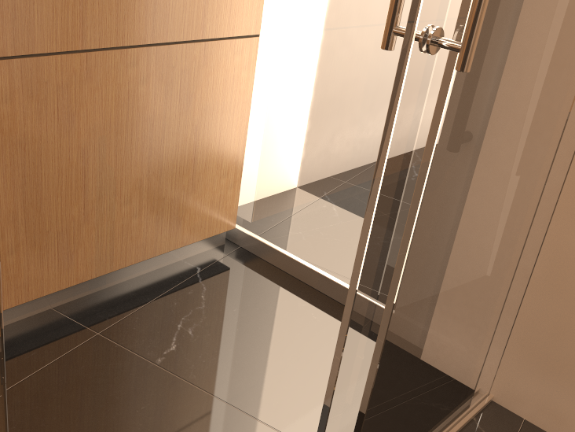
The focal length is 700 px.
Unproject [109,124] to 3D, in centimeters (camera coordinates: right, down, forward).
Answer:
(-59, -30, 229)

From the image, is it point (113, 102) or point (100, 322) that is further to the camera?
point (100, 322)

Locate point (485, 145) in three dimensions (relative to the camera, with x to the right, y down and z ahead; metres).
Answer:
(0.42, -0.15, 1.50)

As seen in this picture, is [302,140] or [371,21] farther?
[302,140]

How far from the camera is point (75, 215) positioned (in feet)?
7.61

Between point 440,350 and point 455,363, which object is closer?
point 440,350

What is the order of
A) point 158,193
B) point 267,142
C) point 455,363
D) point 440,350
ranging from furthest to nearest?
point 267,142
point 158,193
point 455,363
point 440,350

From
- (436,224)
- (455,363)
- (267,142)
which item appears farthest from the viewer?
(267,142)

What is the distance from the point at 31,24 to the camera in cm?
194

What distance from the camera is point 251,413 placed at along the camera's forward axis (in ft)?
7.00

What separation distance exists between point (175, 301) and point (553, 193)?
4.53 ft

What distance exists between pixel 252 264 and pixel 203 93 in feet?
2.61

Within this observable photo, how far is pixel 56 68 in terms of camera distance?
2057 mm

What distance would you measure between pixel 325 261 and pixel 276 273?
9.6 inches

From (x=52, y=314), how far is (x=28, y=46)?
96 centimetres

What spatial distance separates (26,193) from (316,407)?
1134 millimetres

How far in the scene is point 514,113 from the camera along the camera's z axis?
1.55 meters

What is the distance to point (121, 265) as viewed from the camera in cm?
258

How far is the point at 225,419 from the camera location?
2.09 m

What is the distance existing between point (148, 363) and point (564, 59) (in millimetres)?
1517

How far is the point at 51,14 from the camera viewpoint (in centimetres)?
198

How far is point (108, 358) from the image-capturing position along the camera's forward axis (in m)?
2.26

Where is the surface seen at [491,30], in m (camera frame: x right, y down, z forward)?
(0.37, -0.34, 1.30)
